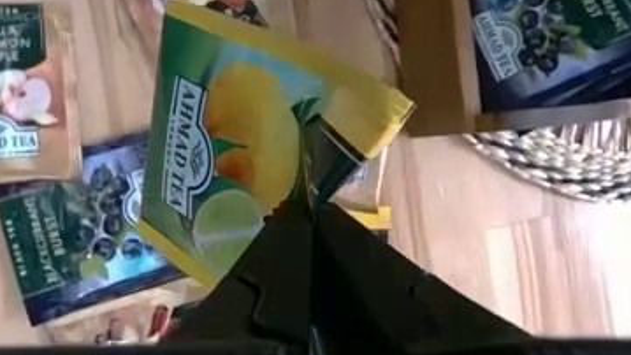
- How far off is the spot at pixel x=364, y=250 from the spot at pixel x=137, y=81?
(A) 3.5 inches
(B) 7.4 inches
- (B) 7.4 inches
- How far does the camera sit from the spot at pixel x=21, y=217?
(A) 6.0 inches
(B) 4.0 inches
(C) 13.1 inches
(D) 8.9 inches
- (D) 8.9 inches
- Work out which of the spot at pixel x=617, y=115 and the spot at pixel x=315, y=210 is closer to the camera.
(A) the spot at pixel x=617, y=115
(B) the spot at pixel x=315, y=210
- (B) the spot at pixel x=315, y=210
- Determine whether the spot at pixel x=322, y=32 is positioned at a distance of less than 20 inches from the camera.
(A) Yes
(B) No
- (A) Yes
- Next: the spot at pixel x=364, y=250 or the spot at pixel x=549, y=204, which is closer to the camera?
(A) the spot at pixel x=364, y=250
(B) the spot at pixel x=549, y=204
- (A) the spot at pixel x=364, y=250
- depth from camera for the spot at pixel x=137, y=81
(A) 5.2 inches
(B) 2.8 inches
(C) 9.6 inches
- (C) 9.6 inches
